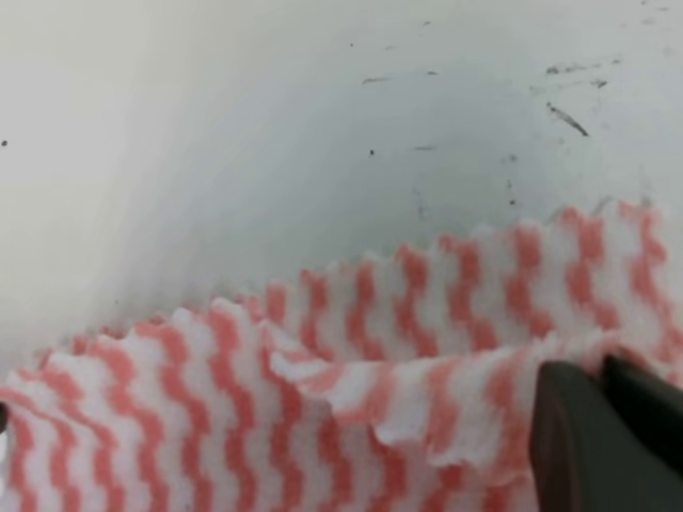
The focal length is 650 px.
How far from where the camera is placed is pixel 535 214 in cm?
17.2

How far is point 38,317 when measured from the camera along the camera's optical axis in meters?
0.232

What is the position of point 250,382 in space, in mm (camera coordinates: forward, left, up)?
(167, 20, -28)

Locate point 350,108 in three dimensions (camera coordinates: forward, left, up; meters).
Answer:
(0.202, -0.006, 0.052)

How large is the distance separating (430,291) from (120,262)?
0.117 metres

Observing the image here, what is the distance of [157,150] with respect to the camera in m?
0.229

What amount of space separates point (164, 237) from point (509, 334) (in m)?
0.122

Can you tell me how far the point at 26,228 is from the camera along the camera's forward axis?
0.246 meters

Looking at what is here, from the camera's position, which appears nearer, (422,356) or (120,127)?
(422,356)

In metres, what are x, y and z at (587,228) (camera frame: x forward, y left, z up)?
(0.161, -0.064, 0.011)

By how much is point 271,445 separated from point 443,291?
0.057 m

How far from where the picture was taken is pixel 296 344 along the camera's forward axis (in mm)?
166

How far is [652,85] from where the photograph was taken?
0.551 ft

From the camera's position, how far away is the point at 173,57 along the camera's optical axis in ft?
0.779

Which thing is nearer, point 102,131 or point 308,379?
point 308,379

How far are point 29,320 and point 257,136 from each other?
4.15 inches

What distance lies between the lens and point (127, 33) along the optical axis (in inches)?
9.85

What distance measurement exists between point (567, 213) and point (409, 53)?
71 mm

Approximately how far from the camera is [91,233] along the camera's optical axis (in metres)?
0.232

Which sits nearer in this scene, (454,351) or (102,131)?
(454,351)

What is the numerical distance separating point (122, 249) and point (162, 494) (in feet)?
0.296
